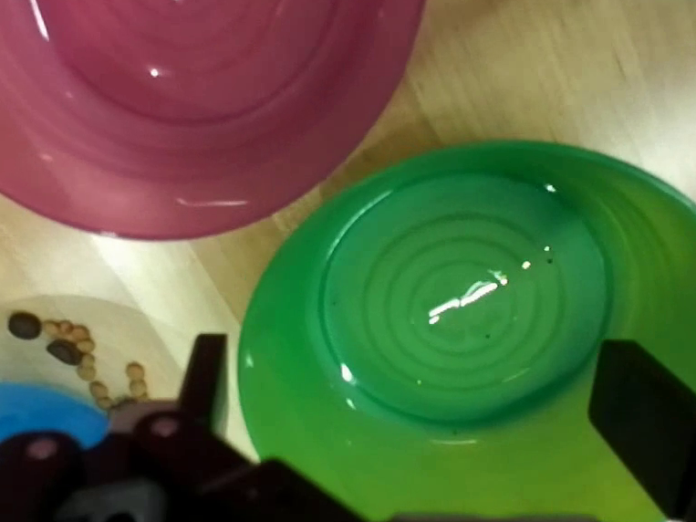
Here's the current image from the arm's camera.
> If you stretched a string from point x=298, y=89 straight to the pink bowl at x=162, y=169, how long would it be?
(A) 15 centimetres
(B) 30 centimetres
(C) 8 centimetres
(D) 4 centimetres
D
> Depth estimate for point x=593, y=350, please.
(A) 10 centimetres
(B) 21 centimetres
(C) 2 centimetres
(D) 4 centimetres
B
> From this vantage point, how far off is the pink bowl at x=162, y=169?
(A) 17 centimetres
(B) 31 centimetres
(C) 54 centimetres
A
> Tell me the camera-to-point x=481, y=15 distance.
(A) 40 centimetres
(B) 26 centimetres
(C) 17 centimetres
C
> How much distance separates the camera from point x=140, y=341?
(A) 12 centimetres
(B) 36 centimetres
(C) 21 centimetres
C
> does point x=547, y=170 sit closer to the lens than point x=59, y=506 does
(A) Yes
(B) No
B
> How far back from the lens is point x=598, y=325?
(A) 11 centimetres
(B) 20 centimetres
B
